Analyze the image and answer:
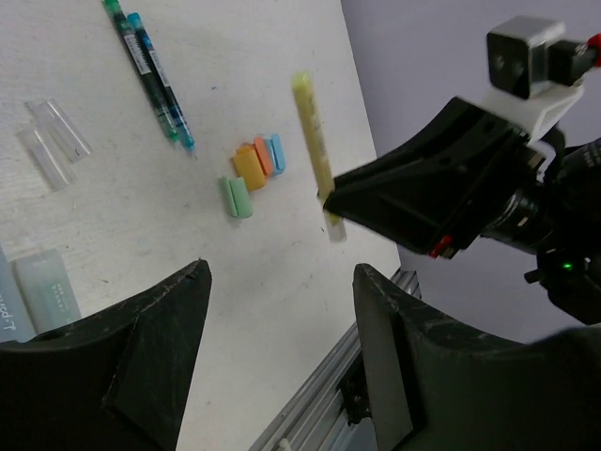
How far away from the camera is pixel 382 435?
100mm

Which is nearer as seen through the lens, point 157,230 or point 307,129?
point 307,129

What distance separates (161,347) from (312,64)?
1.748 feet

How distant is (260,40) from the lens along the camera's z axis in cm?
44.5

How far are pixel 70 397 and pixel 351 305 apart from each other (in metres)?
0.518

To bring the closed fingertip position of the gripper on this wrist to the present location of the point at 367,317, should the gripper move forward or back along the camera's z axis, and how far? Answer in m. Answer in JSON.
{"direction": "back", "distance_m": 0.030}

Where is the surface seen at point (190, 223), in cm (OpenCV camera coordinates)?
(-9.0, -0.5, 32.2)

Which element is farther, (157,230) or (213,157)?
(213,157)

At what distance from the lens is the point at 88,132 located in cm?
25.7

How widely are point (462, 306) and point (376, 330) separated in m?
0.763

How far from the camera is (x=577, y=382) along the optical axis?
0.036 meters

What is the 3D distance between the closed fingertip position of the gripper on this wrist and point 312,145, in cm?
9.8

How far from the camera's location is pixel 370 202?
0.241 meters

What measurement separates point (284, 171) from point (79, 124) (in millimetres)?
242

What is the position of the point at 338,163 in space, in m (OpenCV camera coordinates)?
(0.071, -0.102, 0.578)

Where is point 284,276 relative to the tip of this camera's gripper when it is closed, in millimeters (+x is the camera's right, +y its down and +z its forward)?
(-5, 38, 276)

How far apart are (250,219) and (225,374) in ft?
0.504

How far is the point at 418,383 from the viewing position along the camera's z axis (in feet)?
0.232

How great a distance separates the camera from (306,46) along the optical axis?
539 mm

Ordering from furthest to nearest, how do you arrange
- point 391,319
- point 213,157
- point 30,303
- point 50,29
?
point 213,157 → point 50,29 → point 30,303 → point 391,319

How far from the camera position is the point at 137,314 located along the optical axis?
0.295ft

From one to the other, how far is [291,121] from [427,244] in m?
0.289

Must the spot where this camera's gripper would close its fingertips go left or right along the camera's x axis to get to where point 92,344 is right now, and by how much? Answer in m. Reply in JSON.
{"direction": "left", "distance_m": 0.032}

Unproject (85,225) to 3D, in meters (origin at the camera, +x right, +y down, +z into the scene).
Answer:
(-0.141, -0.003, 0.248)

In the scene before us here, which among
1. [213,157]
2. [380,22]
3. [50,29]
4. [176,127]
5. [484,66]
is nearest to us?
[50,29]

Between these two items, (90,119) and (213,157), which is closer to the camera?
(90,119)

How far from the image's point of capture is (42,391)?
2.14 inches
